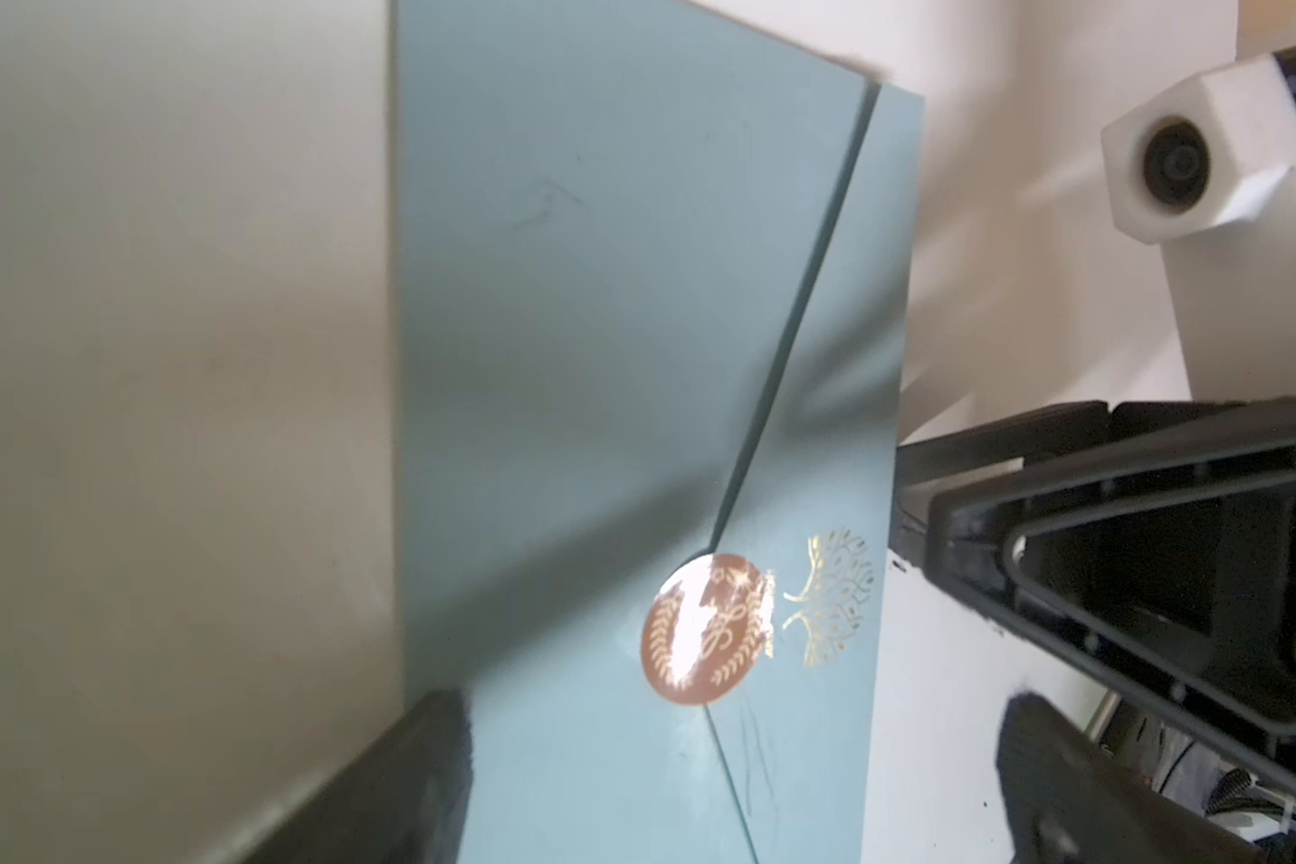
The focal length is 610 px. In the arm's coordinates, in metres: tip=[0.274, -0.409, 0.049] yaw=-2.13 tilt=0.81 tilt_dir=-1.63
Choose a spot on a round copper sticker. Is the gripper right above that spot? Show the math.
Round copper sticker: pixel (709, 630)
Going straight down, the gripper lands at: (640, 656)
Offset right in the image ~ 0.017 m
Offset up in the image ~ 0.000 m
Image right, in the arm's axes = (cos(yaw), sin(yaw)) = (cos(-2.13), sin(-2.13)) = (-0.531, -0.848)
Image up, in the arm's axes = (-sin(yaw), cos(yaw)) = (0.848, -0.531)
Move = offset right * image right + offset up * image up = 0.017 * (-0.531, -0.848) + 0.000 * (0.848, -0.531) = (-0.009, -0.014) m
Goal = tip + move = (0.274, -0.409) + (-0.009, -0.014) = (0.265, -0.423) m
Distance to move = sqrt((-0.009)**2 + (-0.014)**2) = 0.017 m
Lined up (within 0.02 m)? 0.017 < 0.02, so yes
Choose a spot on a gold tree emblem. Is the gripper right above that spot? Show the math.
Gold tree emblem: pixel (833, 598)
Going straight down, the gripper lands at: (640, 656)
Offset right in the image ~ 0.055 m
Offset up in the image ~ -0.005 m (measured in the arm's xy plane; from this camera angle, the point appears above the landing spot)
Image right, in the arm's axes = (cos(yaw), sin(yaw)) = (cos(-2.13), sin(-2.13)) = (-0.531, -0.848)
Image up, in the arm's axes = (-sin(yaw), cos(yaw)) = (0.848, -0.531)
Move = offset right * image right + offset up * image up = 0.055 * (-0.531, -0.848) + (-0.005) * (0.848, -0.531) = (-0.033, -0.044) m
Goal = tip + move = (0.274, -0.409) + (-0.033, -0.044) = (0.241, -0.453) m
Distance to move = sqrt((-0.033)**2 + (-0.044)**2) = 0.055 m
Lined up (within 0.02 m)? 0.055 >= 0.02, so no
